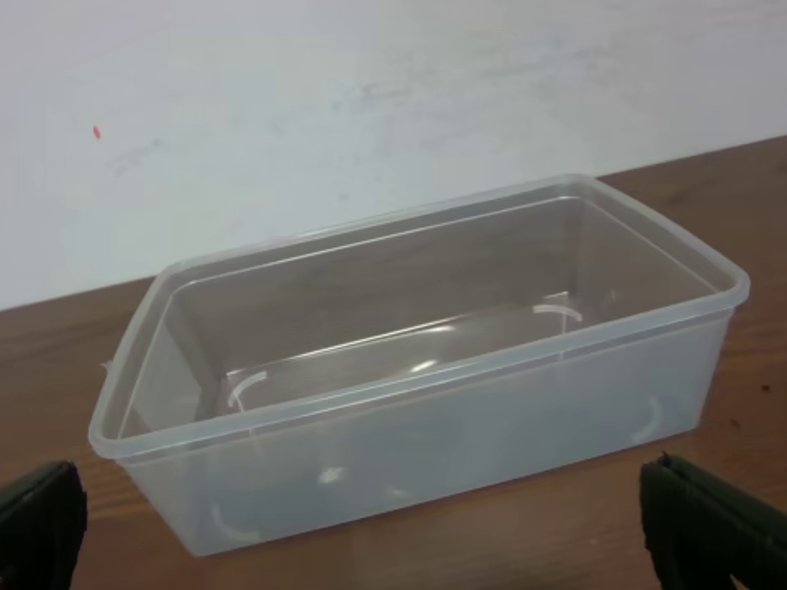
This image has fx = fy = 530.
What distance lies between the container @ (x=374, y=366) and the tips of the gripper?
30.8 centimeters, roughly.
